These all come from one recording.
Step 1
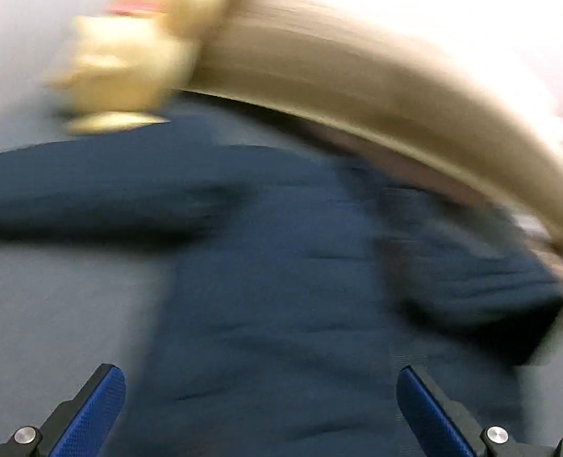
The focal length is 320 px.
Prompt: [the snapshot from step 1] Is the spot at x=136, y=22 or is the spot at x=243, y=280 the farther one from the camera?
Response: Farther: the spot at x=136, y=22

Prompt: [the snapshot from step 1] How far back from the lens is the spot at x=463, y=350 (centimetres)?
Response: I'd say 29.8 cm.

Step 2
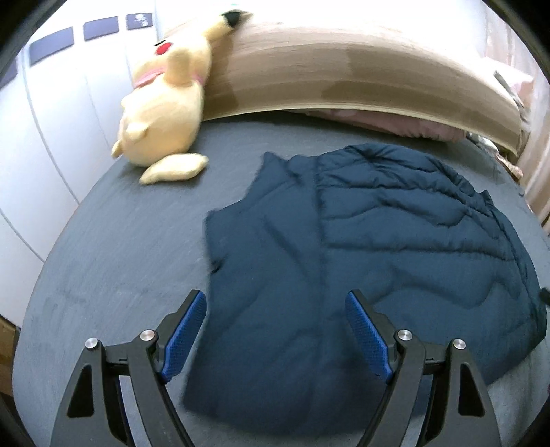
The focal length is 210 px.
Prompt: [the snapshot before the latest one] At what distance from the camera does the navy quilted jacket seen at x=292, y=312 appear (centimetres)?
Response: Its depth is about 24.7 cm.

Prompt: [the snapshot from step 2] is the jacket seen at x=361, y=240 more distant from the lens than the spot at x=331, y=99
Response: nope

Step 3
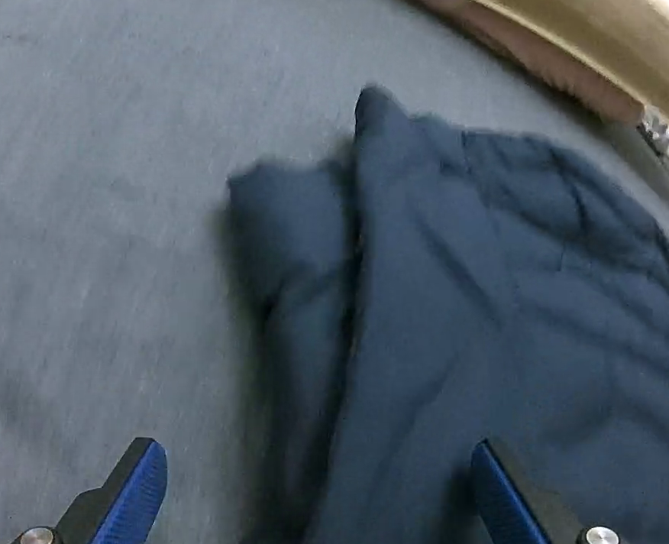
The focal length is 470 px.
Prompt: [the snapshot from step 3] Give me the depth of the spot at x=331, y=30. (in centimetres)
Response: The camera is 41.8 cm from the spot at x=331, y=30.

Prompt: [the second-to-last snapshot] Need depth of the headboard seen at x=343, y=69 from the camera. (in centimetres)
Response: 30.9 cm.

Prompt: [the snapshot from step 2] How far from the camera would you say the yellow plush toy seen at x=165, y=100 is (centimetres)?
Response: Depth: 26.2 cm.

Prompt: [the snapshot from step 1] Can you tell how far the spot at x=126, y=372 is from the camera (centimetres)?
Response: I'd say 16.9 cm.

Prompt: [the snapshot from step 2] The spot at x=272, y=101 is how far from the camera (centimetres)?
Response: That's 38.5 cm.

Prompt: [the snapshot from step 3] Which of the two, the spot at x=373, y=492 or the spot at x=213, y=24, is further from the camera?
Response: The spot at x=213, y=24 is the farther one.

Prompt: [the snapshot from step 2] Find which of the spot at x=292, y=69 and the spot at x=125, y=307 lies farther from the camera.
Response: It's the spot at x=292, y=69.

